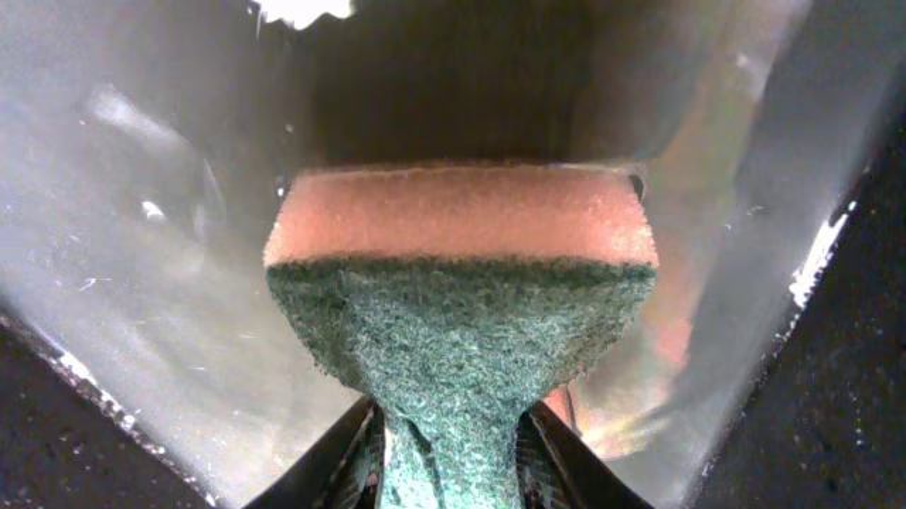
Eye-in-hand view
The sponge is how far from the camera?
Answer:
0.060 metres
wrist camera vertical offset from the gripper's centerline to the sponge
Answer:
up by 0.044 metres
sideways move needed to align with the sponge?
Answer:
right by 0.002 metres
